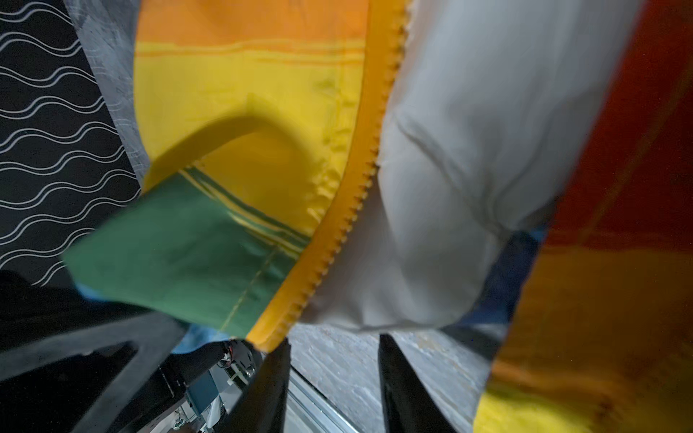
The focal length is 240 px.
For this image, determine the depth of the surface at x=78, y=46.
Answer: I'd estimate 40.8 centimetres.
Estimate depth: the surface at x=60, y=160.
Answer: Estimated at 40.9 centimetres.
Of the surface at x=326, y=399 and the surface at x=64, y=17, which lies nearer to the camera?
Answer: The surface at x=326, y=399 is in front.
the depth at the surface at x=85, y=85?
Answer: I'd estimate 41.9 centimetres.
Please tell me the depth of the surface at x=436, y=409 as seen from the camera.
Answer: 6.2 centimetres from the camera.
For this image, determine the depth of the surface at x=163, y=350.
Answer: Estimated at 9.1 centimetres.
